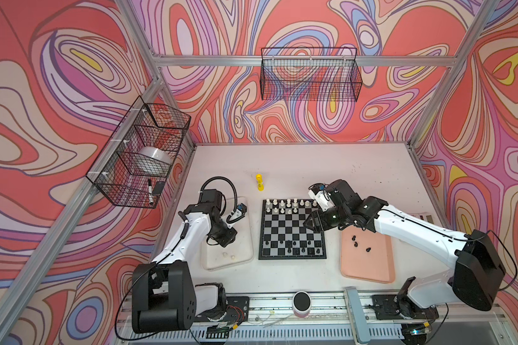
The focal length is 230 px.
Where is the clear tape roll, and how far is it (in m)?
(158, 156), 0.729 m
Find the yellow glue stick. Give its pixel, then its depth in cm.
(260, 186), 102.7 cm
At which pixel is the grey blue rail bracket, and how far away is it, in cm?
(356, 316), 69.1 cm
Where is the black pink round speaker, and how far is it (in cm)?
(301, 301), 71.8 cm
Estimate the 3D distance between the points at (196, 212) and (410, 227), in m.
0.522
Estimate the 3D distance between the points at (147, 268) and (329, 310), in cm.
59.0
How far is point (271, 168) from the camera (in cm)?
113.0
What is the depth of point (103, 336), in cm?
67.6
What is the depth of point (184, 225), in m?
0.548
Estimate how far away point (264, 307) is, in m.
0.763
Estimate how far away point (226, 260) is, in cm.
84.8
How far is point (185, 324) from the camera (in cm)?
41.2
